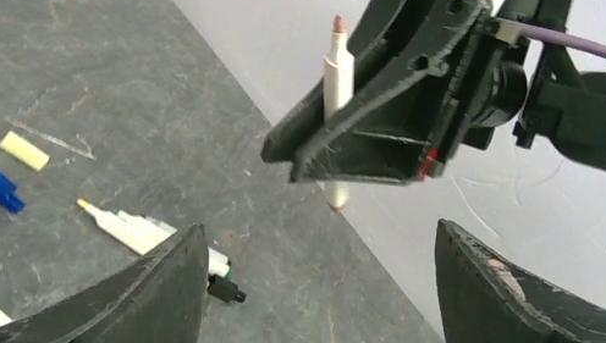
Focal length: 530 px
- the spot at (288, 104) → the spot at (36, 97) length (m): 0.402
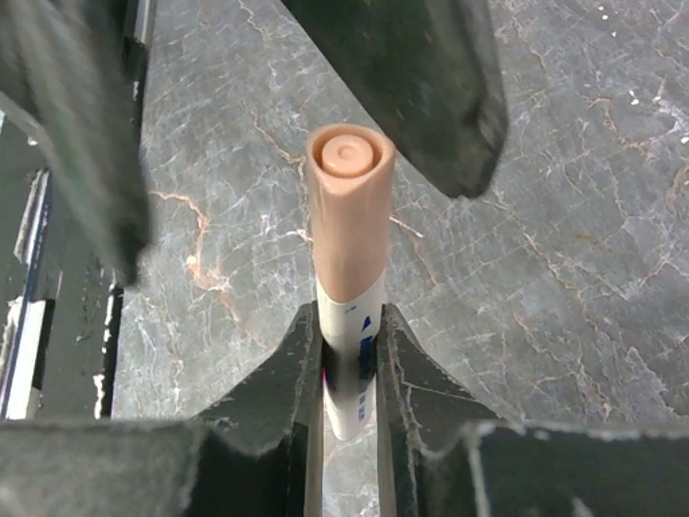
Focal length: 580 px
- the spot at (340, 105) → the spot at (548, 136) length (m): 0.121
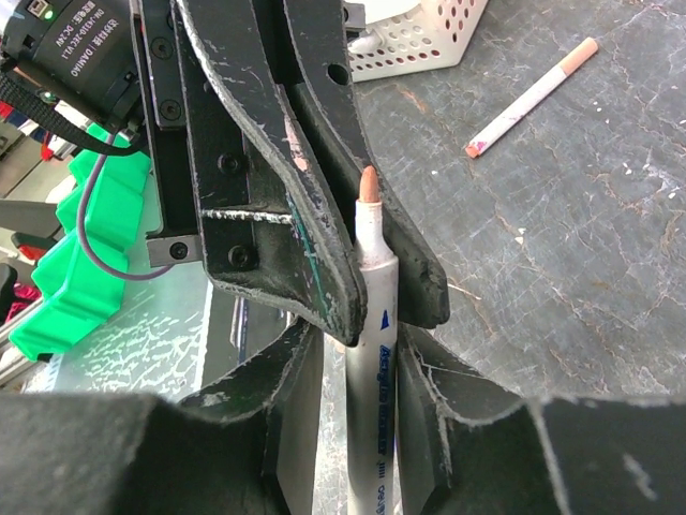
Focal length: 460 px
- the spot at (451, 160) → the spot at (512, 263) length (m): 0.120
